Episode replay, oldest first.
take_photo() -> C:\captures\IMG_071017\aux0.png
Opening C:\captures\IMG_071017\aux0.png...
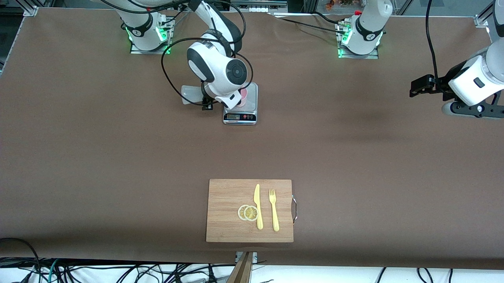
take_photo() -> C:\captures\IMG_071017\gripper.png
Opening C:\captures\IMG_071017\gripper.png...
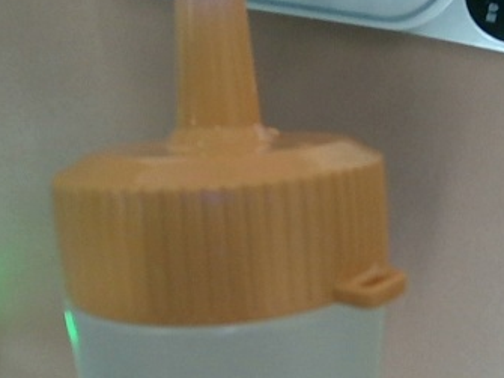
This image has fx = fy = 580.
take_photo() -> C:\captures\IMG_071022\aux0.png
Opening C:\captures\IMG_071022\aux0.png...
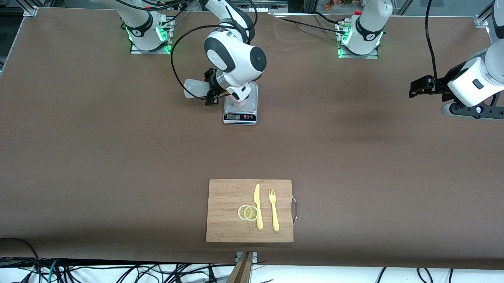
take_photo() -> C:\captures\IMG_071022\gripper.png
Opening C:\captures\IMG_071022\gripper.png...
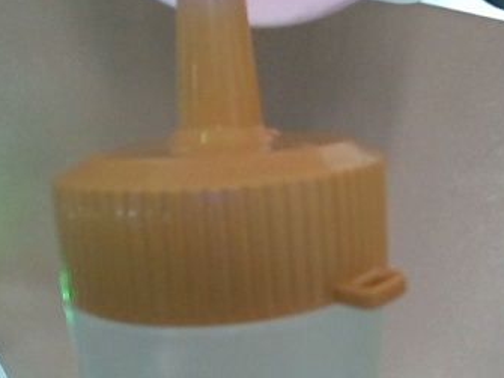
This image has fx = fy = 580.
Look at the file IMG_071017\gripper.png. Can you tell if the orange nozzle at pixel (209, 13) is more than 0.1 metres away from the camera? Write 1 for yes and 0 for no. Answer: 1
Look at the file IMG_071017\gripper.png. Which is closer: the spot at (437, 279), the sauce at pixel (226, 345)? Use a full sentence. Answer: Of the spot at (437, 279) and the sauce at pixel (226, 345), the one in front from the camera's view is the sauce at pixel (226, 345).
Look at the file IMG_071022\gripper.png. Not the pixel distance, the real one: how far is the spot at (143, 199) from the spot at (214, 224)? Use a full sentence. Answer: The straight-line distance between the spot at (143, 199) and the spot at (214, 224) is 0.010 metres.
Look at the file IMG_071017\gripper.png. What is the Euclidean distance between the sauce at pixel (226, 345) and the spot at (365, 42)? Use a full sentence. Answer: A straight line from the sauce at pixel (226, 345) to the spot at (365, 42) would be 0.174 metres long.
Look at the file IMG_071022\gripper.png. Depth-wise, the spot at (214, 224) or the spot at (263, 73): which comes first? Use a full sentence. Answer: Looking at the spot at (214, 224) and the spot at (263, 73), what sits nearer the lens is the spot at (214, 224).
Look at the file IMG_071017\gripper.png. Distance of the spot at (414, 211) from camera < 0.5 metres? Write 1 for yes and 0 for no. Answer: 1
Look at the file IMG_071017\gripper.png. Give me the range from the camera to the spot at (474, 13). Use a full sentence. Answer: In camera coordinates, the spot at (474, 13) has a depth of 0.187 metres.
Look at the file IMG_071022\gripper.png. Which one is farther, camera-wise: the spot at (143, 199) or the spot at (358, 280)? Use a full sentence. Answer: Comparing the spot at (358, 280) and the spot at (143, 199), the more distant object is the spot at (358, 280).
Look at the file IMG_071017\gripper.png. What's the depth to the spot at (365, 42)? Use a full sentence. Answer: As far as I can tell, the spot at (365, 42) is 0.228 metres from the camera.
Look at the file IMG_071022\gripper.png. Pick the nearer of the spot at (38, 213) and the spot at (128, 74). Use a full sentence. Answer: Depth-wise, of the spot at (38, 213) and the spot at (128, 74), the nearer is the spot at (128, 74).
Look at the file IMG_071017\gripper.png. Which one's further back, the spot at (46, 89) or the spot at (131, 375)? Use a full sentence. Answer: Looking at the spot at (46, 89) and the spot at (131, 375), the one further back is the spot at (46, 89).
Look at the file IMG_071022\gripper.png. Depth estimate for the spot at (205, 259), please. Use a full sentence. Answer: From the lens, the spot at (205, 259) is about 0.079 metres away.
